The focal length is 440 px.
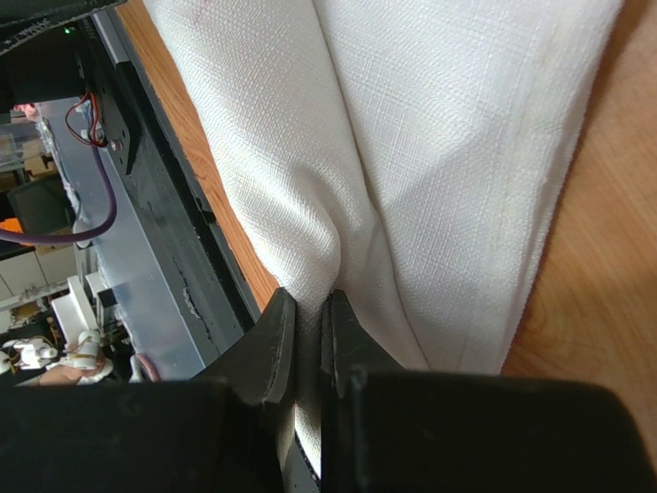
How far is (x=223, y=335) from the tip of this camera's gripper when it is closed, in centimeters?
19.2

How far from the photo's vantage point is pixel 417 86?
0.382 ft

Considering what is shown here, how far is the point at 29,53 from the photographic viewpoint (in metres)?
0.31

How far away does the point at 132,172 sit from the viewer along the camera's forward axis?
1.174 feet

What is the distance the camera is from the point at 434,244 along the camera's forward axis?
128 mm

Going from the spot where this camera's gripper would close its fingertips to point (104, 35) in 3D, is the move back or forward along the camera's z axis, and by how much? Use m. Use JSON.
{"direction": "forward", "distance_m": 0.171}

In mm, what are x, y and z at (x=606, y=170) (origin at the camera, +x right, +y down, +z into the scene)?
(55, -15, 89)

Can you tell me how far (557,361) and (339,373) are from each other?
0.219 feet

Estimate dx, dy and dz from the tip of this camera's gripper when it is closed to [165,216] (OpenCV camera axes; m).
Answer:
(-0.121, -0.040, 0.192)

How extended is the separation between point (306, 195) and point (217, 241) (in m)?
0.19

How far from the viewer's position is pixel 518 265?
0.11m

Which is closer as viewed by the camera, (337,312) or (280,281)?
(337,312)

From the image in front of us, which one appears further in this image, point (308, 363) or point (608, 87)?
point (308, 363)

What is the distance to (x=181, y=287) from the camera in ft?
1.18

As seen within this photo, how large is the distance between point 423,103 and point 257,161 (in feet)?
0.16

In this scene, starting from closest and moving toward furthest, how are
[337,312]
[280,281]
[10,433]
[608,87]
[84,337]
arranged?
1. [10,433]
2. [608,87]
3. [337,312]
4. [280,281]
5. [84,337]

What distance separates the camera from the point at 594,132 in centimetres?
8.8

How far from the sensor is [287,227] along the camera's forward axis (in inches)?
5.14

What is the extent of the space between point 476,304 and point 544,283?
20 millimetres

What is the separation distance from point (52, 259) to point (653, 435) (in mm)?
4369

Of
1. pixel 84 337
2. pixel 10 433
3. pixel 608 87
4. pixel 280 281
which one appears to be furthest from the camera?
pixel 84 337

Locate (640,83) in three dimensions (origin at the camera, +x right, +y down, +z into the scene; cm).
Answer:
(5.5, -2.9, 8.0)

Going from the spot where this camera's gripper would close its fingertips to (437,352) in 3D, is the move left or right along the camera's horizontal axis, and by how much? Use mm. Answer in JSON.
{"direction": "right", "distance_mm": 42}

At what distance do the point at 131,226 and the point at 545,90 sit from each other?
428 mm

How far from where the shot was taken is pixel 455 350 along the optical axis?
135 mm

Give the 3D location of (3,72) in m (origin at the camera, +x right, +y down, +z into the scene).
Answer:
(-0.234, -0.125, 0.304)

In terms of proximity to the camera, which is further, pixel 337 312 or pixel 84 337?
pixel 84 337
